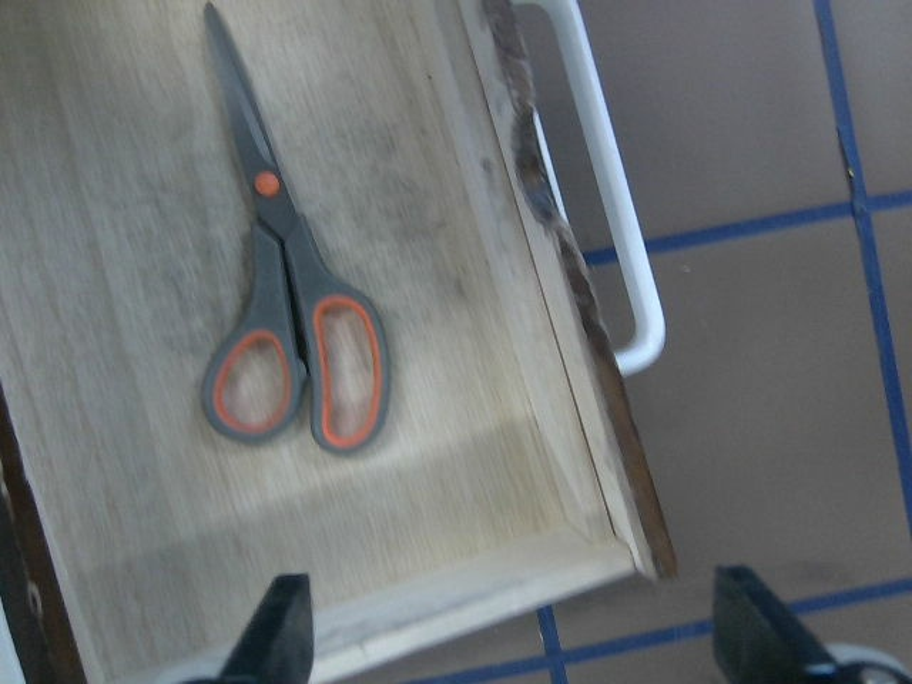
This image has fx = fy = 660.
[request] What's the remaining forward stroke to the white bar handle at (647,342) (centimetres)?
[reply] 12.0
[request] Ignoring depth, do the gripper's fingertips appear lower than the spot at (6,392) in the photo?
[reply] yes
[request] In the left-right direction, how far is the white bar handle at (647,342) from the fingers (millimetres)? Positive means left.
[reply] -65
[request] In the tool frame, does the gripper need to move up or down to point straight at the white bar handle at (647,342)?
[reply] up
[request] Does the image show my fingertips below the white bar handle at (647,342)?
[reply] yes
